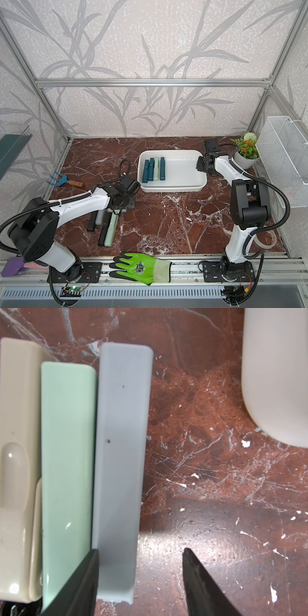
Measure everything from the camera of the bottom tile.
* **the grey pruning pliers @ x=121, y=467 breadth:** 2.5 cm
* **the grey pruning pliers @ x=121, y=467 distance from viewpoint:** 9.0 cm
